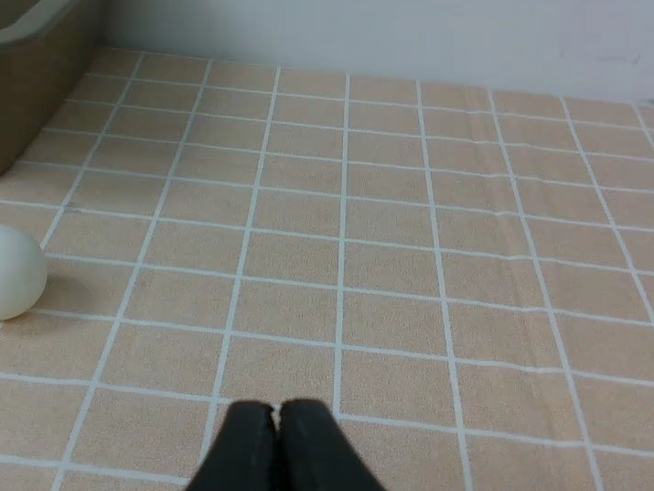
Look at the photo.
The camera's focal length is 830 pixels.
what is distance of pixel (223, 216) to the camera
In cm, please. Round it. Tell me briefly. 42 centimeters, roughly.
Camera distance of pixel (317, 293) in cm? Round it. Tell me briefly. 38 centimeters from the camera.
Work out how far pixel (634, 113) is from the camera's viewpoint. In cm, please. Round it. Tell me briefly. Estimated at 57 centimeters.
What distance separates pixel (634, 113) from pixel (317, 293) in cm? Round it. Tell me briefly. About 30 centimeters, straight-line.
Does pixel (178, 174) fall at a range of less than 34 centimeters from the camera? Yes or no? no
